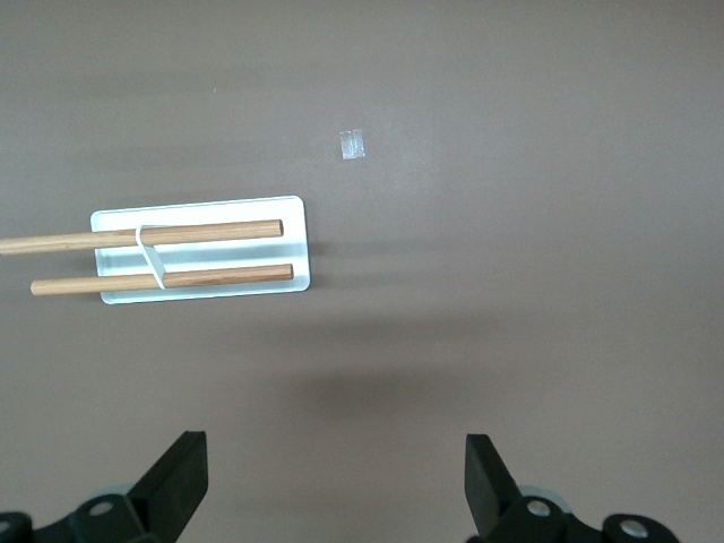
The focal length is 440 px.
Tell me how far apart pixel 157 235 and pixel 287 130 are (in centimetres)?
19.4

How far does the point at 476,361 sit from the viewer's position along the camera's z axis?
1.650 ft

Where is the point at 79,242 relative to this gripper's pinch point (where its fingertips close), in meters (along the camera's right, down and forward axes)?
(-0.227, -0.090, 0.197)

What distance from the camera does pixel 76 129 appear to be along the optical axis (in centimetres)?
48.2

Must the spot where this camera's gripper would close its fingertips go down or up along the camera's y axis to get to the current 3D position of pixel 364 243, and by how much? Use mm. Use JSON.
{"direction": "up", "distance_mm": 99}

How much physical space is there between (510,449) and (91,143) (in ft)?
1.946

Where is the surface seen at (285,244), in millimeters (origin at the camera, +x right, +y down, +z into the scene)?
(-89, -35, 488)

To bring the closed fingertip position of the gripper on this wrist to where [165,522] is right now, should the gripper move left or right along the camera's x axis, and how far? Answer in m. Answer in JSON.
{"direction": "left", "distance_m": 0.045}

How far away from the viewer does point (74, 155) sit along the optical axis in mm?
485

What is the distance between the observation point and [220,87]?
0.475m

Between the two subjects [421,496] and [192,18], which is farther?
[421,496]

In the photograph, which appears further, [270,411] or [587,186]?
[270,411]

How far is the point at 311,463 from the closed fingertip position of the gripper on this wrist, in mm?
393

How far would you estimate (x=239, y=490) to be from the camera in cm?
52.4

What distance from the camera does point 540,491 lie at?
1.668 feet

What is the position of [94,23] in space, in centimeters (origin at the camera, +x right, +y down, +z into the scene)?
(-29.3, -27.4, 47.1)

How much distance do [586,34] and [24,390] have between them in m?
0.753

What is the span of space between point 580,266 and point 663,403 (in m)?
0.191

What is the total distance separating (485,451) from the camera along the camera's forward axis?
133 mm

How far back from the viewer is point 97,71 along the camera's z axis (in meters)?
0.475

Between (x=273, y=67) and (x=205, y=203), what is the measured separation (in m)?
0.165

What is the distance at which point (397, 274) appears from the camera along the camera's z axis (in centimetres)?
49.4

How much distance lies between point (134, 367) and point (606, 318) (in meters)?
0.548

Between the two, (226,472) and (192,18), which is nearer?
(192,18)

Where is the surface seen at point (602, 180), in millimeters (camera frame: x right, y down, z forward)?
(260, -106, 479)
